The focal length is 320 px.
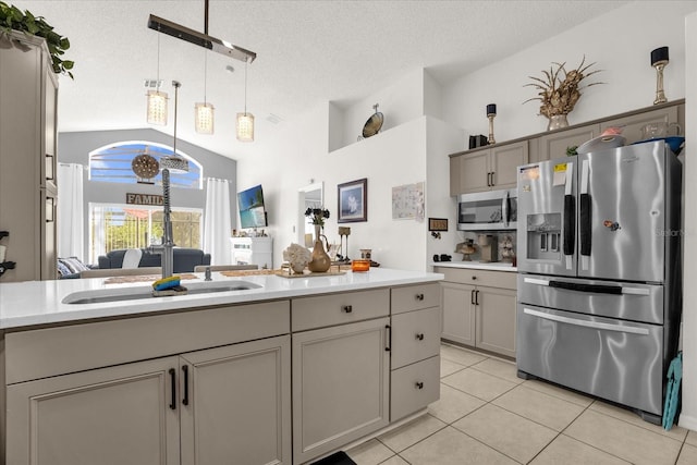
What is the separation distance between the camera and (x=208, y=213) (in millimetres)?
8156

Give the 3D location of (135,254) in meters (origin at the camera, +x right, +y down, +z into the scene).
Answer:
(-3.50, 0.36, 5.32)

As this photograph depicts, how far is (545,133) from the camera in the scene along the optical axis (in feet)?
9.92

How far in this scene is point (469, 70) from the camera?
3990 mm

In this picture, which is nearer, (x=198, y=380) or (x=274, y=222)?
(x=198, y=380)

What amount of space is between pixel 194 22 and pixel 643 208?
14.2ft

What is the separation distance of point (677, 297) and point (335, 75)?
13.6 ft

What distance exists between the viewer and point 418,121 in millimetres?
3699

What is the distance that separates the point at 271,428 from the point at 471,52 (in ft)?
13.3

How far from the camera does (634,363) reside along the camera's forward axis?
6.63 feet

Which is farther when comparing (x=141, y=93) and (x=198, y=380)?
(x=141, y=93)

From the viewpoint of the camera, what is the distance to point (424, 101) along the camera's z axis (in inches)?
158

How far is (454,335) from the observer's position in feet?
11.1

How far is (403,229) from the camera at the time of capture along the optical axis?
13.0ft

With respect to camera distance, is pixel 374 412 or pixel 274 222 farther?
pixel 274 222

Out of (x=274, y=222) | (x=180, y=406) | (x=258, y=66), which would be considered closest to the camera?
(x=180, y=406)

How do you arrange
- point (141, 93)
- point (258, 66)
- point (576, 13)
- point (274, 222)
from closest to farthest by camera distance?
point (576, 13) → point (258, 66) → point (141, 93) → point (274, 222)

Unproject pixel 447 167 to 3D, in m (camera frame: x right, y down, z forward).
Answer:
(1.17, -0.78, 3.84)

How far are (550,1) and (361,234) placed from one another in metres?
3.15

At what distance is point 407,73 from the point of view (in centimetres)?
416

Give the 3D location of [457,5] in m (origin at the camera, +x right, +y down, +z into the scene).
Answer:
(1.02, -2.10, 3.00)

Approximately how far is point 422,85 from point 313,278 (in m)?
3.22

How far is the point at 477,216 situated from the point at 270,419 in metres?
3.04
